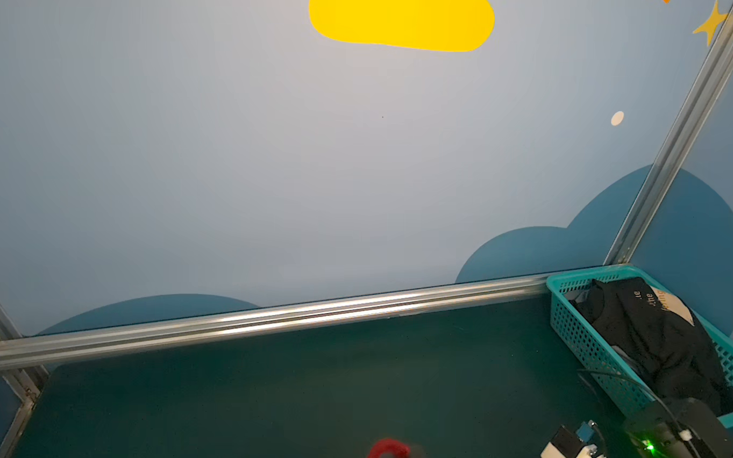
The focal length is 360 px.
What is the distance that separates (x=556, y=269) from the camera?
0.81m

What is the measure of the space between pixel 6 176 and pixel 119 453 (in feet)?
1.19

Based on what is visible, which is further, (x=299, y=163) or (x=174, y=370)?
(x=174, y=370)

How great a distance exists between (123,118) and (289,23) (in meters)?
0.23

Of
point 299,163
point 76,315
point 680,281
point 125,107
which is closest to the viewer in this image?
point 125,107

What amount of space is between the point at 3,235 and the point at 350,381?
514 mm

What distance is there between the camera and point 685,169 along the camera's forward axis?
653mm

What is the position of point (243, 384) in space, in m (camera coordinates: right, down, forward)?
(-0.198, 0.240, 0.602)

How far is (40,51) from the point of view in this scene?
41.9 centimetres

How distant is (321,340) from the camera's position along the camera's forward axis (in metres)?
0.68

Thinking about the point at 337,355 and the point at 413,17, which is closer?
the point at 413,17

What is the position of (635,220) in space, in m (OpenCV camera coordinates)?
(0.593, -0.016, 0.740)

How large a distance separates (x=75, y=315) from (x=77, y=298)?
3.6 cm

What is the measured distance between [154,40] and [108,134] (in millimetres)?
125

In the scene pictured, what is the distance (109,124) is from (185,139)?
0.262 feet

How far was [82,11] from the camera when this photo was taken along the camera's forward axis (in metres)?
0.41

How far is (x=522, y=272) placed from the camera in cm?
78.8

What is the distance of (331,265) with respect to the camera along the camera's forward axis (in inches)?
26.37

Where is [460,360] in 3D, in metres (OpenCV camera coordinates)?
(0.179, 0.233, 0.657)

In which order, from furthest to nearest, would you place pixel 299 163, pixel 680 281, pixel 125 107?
pixel 680 281 → pixel 299 163 → pixel 125 107

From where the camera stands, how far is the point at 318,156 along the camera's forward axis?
0.55m

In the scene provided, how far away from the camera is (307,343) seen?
0.68m

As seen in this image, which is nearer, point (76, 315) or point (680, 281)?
point (76, 315)
